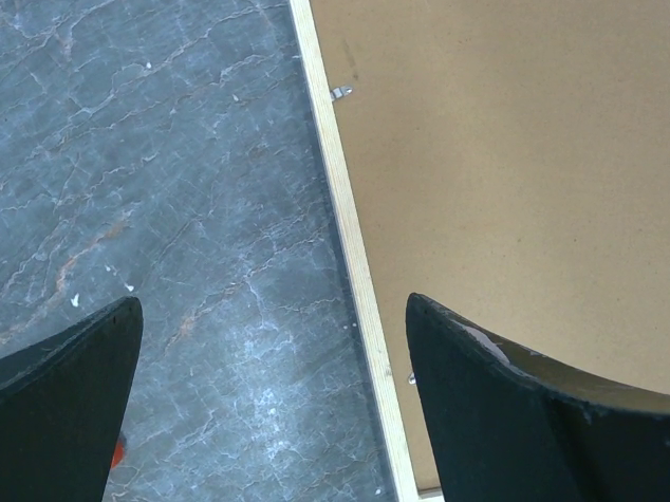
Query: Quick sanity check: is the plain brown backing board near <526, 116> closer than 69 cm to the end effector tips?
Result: yes
